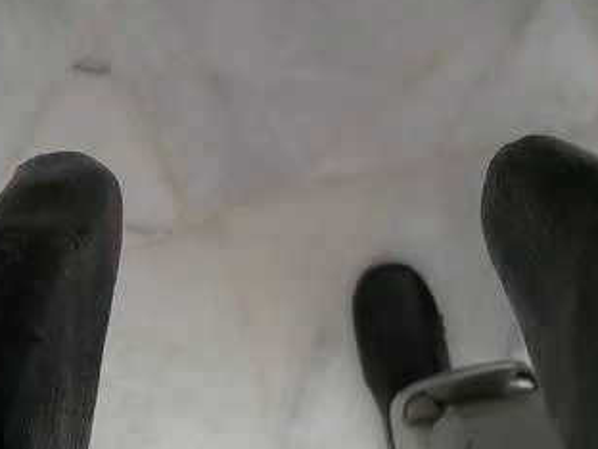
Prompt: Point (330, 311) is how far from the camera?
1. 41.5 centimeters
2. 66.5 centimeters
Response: 2

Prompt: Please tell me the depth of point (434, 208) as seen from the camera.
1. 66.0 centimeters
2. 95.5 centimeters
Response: 1

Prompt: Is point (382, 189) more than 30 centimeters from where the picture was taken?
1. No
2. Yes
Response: 2

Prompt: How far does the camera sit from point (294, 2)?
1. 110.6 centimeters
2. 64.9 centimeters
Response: 2

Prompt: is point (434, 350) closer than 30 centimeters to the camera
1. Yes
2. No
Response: 2

